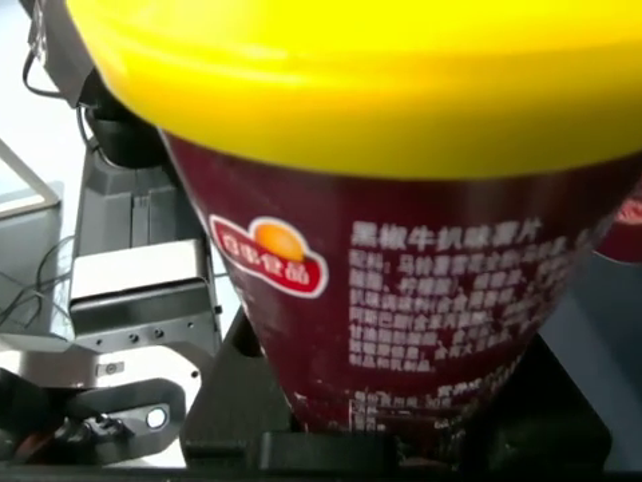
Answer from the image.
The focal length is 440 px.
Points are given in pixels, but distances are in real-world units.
Report the point-to-point distance between the spot at pixel (143,158) and the spot at pixel (31,212). Answer: I'd say 1.4 meters.
I wonder if the spot at pixel (46,343) is further away from the camera than the spot at pixel (31,212). (Y/N) Answer: N
Tell me the distance from the viewpoint to the spot at pixel (3,280). Answer: The spot at pixel (3,280) sits about 1.5 meters away.
am i right that the spot at pixel (2,114) is further from camera than the spot at pixel (106,202)
(Y/N) Answer: Y
Range to the spot at pixel (31,137)? Answer: The spot at pixel (31,137) sits about 1.9 meters away.
